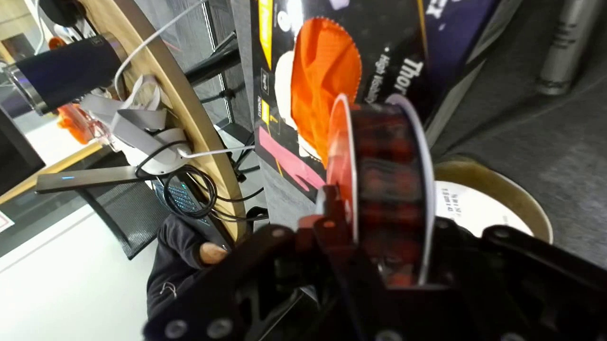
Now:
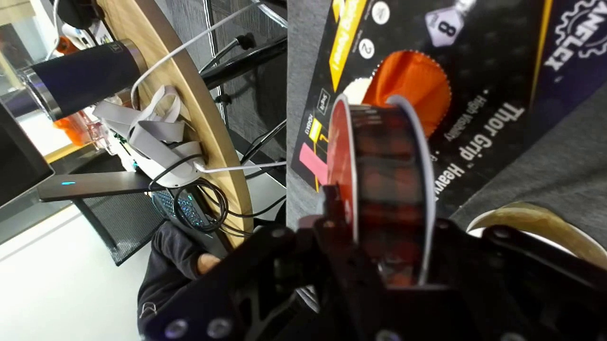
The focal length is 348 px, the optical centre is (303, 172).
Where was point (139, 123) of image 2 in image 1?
[118, 111]
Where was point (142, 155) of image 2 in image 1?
[126, 143]
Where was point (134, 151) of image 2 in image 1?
[119, 140]
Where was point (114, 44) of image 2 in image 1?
[95, 38]
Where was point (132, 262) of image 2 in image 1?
[144, 255]
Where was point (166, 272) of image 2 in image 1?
[172, 262]
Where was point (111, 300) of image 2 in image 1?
[124, 292]
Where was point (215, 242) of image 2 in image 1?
[213, 229]
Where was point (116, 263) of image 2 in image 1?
[129, 257]
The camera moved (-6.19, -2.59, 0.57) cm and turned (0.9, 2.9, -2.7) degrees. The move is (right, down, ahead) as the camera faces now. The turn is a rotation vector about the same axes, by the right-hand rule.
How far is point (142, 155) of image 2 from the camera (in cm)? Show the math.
Match in image 1: (126, 143)
Lens distortion: small
Corrected for the turn = (126, 143) rotated by (-0.9, -2.9, 2.7) degrees = (105, 139)
Parallax in x = 105 − 142 = -37 px
Pixels from centre = 105 − 303 = -198 px
Depth = (focal length × move right − pixels from centre × move ahead) / parallax = (348 × (-6.19) − (-198) × 0.57) / (-37) = (-2154.12 − (-112.86)) / (-37) = -2041.26 / (-37) = 55.2 cm
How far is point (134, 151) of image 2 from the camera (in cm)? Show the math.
Match in image 1: (119, 140)
Lens distortion: small
Corrected for the turn = (119, 140) rotated by (-0.9, -2.9, 2.7) degrees = (98, 135)
Parallax in x = 98 − 134 = -36 px
Pixels from centre = 98 − 303 = -205 px
Depth = (focal length × move right − pixels from centre × move ahead) / parallax = (348 × (-6.19) − (-205) × 0.57) / (-36) = (-2154.12 − (-116.85)) / (-36) = -2037.27 / (-36) = 56.6 cm
